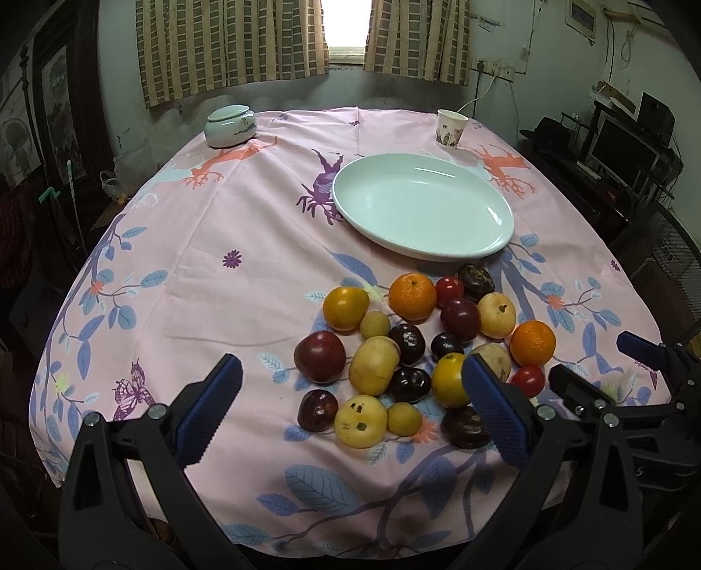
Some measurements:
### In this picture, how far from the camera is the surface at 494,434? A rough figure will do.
0.08 meters

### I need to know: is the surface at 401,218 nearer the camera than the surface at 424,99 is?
yep

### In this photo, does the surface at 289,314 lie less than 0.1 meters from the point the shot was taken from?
nope

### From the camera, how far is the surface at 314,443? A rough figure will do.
0.16 meters

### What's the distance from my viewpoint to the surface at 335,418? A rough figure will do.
0.17 meters

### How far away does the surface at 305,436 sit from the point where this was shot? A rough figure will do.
0.17 meters

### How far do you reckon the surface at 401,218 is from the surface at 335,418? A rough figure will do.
0.26 meters

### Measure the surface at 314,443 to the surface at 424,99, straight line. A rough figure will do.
1.36 meters

